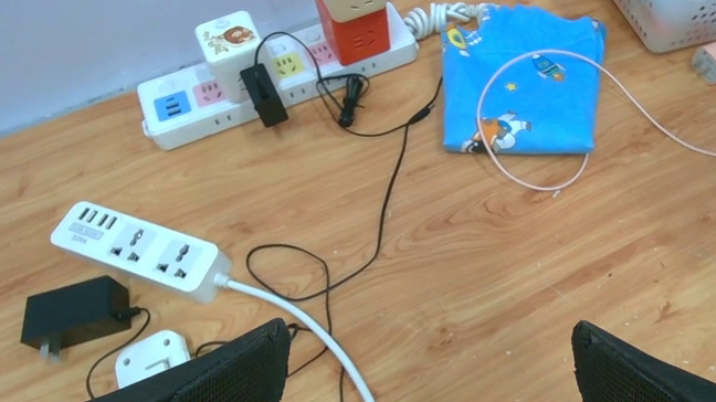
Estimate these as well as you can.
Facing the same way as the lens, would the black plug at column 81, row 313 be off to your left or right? left
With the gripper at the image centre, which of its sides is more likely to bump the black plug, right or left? left
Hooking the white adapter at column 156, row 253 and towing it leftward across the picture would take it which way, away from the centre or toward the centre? away from the centre
